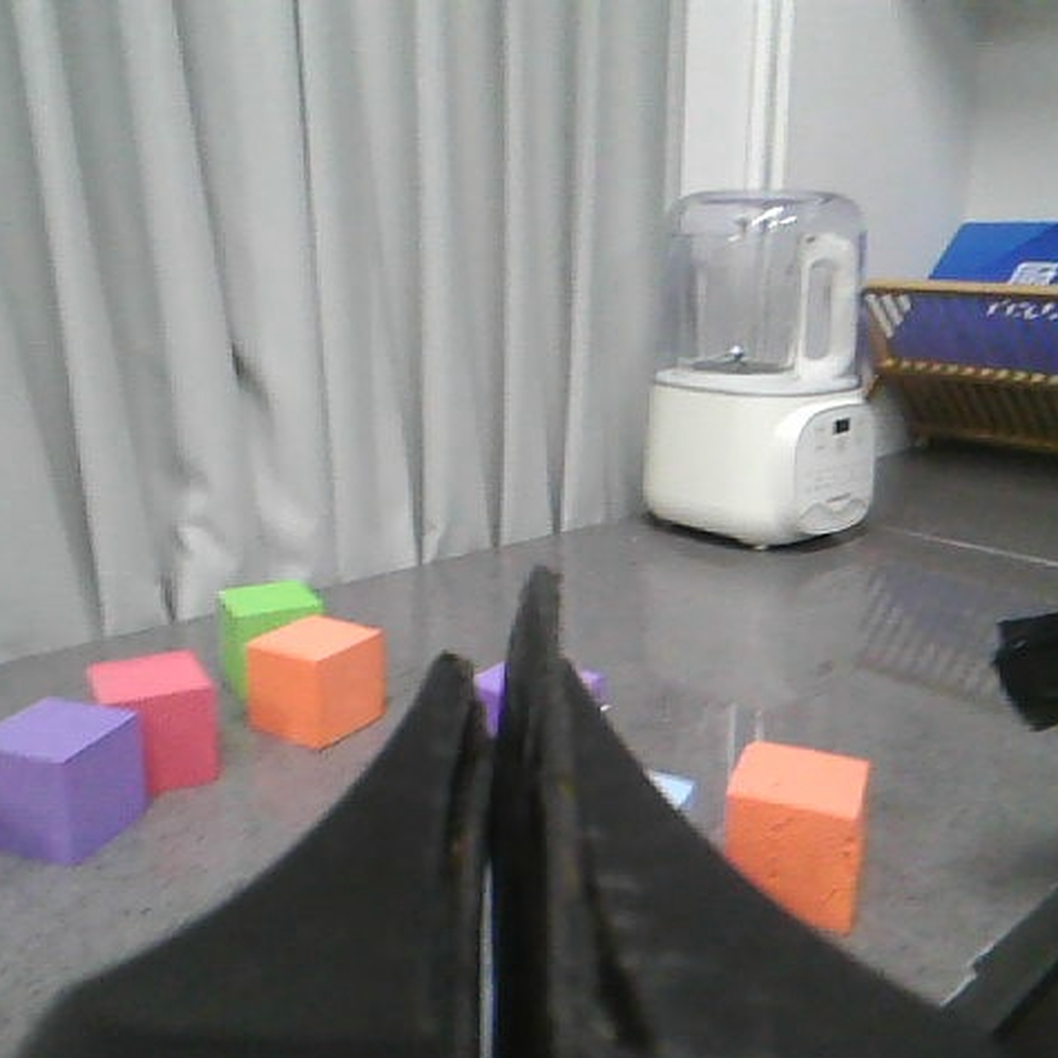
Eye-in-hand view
1. If I poke the large orange cube at (x=320, y=668) on its right side, will it slide toward the centre of the photo?
No.
2. If this photo were rotated 90 degrees clockwise, would the large orange cube at (x=320, y=668) end up nearer the bottom or top?
Top.
